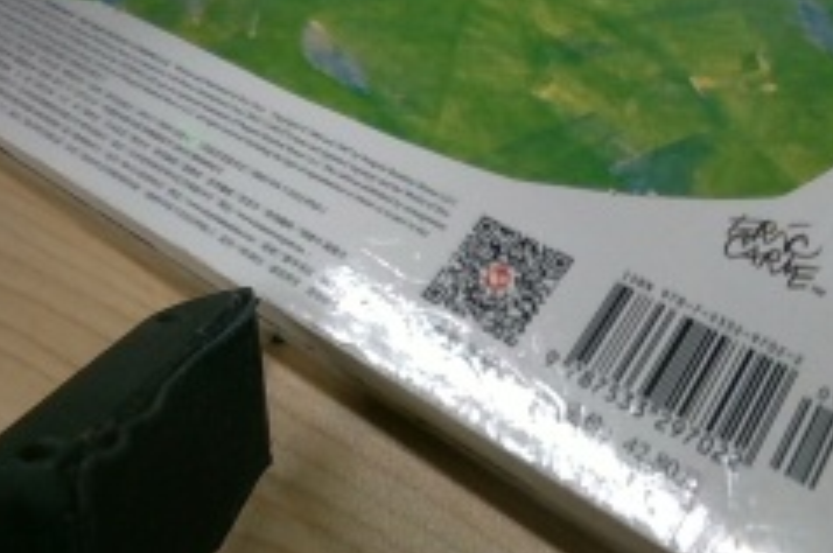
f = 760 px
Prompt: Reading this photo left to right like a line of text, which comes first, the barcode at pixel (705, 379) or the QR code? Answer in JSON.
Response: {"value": "the QR code"}

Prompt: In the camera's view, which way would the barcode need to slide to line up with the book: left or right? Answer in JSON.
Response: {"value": "left"}

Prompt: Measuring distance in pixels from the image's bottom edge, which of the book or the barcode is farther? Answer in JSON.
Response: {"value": "the book"}

